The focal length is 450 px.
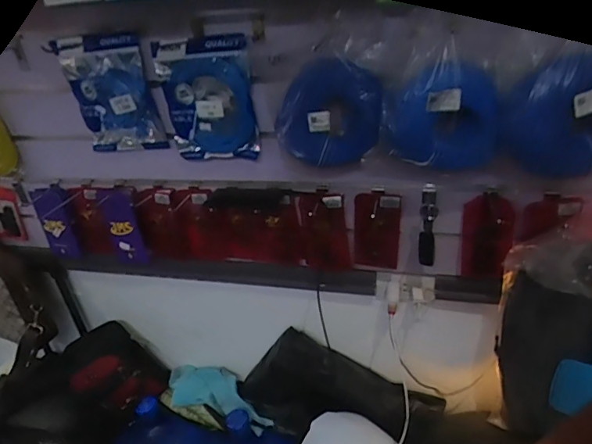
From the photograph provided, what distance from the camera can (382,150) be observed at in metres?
0.763

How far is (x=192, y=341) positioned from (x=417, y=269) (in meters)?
0.697

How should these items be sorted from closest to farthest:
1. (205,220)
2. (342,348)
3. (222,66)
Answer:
1. (222,66)
2. (205,220)
3. (342,348)

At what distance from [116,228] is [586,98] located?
93.7 centimetres

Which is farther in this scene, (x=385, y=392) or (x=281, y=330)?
(x=281, y=330)

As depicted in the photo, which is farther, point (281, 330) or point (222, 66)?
point (281, 330)

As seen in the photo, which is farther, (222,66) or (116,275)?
(116,275)

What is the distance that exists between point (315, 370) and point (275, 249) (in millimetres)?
289

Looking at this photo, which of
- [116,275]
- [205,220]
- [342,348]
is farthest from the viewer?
[116,275]

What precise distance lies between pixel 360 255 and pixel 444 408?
0.419 metres

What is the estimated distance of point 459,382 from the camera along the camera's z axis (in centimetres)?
103.7

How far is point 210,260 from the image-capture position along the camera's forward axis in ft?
3.395

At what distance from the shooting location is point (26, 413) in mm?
1161

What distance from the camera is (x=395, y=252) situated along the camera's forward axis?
2.970 ft

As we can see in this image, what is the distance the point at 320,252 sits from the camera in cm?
95.2

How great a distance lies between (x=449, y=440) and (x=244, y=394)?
52.0 cm

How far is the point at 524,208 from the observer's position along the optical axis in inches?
30.93

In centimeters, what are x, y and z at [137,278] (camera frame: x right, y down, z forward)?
(-42.4, 15.1, 119.9)

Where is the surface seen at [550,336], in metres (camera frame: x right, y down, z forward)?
(0.467, 0.210, 0.822)

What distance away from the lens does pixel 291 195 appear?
916mm

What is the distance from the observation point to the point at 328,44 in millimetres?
819

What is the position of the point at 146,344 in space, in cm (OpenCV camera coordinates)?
(-44.0, 36.1, 132.4)

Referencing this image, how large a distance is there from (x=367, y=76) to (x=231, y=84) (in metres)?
0.256
